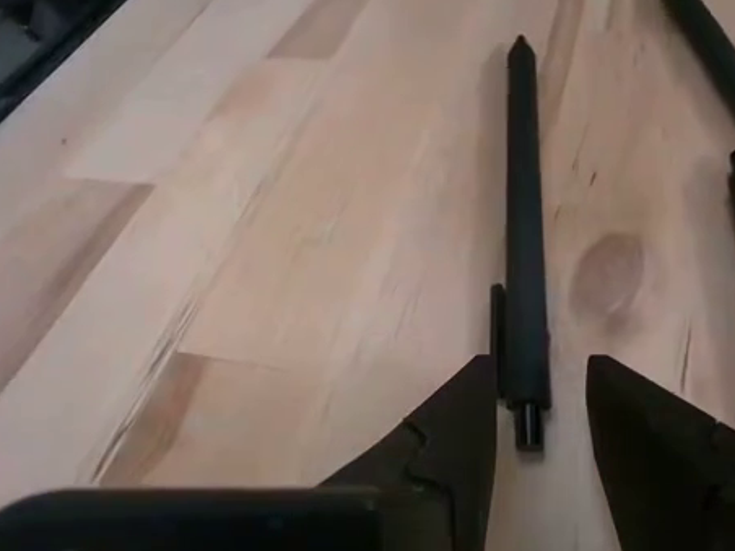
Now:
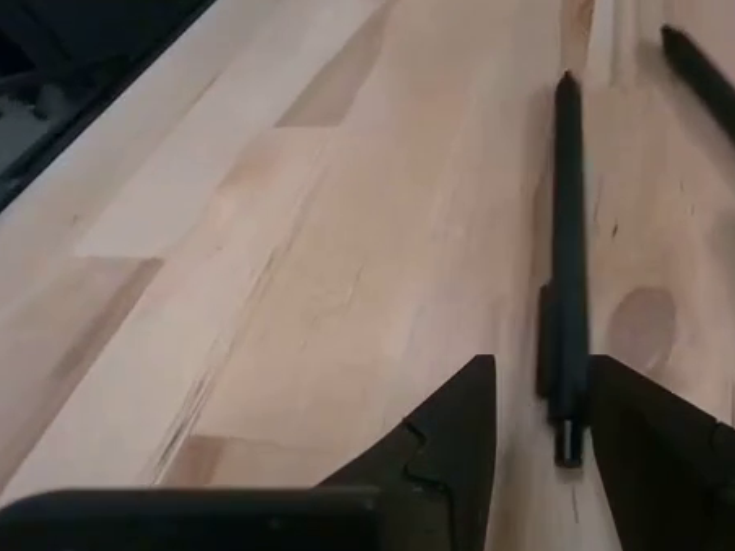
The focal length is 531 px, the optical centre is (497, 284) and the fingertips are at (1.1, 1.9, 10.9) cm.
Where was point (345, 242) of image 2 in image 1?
[331, 176]
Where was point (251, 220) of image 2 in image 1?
[240, 150]
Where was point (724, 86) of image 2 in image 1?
[715, 40]
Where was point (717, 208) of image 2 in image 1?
[696, 156]
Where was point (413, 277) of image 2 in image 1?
[394, 212]
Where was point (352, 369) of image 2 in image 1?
[330, 299]
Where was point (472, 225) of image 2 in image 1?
[453, 167]
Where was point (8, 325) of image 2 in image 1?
[2, 243]
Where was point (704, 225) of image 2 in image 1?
[681, 172]
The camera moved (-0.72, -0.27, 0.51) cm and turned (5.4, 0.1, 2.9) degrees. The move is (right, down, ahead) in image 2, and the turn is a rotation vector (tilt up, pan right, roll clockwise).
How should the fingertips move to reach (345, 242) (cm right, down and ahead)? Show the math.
In image 1: (331, 176)
Lens distortion: small
With the camera's turn undone = (331, 176) rotated by (-5.4, -0.1, -2.9) degrees = (328, 236)
Parallax in x = 328 - 345 = -17 px
Pixels from centre = 328 - 497 = -169 px
Depth = (focal length × move right - pixels from centre × move ahead) / parallax = (531 × (-0.72) - (-169) × 0.51) / (-17) = (-382.32 - (-86.19)) / (-17) = -296.13 / (-17) = 17.4 cm
Right of the camera = (x - centre x) × depth / focal length = (345 - 497) × 17.4 / 531 = -5.0 cm
Down from the camera = (y - centre y) × depth / focal length = (242 - 284) × 17.4 / 531 = -1.4 cm
From the fingertips = (right, down, depth) - fingertips = (-5.0, -1.4, 17.4) - (1.1, 1.9, 10.9) = (-6.1, -3.3, 6.5) cm
Would the fingertips close on that exact spot? no
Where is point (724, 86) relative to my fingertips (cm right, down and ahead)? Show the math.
In image 1: (715, 40)
Lens distortion: small
With the camera's turn undone = (715, 40) rotated by (-5.4, -0.1, -2.9) degrees = (695, 88)
Parallax in x = 695 - 724 = -29 px
Pixels from centre = 695 - 497 = 198 px
Depth = (focal length × move right - pixels from centre × move ahead) / parallax = (531 × (-0.72) - 198 × 0.51) / (-29) = (-382.32 - 100.98) / (-29) = -483.3 / (-29) = 16.7 cm
Right of the camera = (x - centre x) × depth / focal length = (724 - 497) × 16.7 / 531 = 7.1 cm
Down from the camera = (y - centre y) × depth / focal length = (86 - 284) × 16.7 / 531 = -6.2 cm
From the fingertips = (right, down, depth) - fingertips = (7.1, -6.2, 16.7) - (1.1, 1.9, 10.9) = (6.0, -8.1, 5.8) cm
Would the fingertips close on that exact spot? no
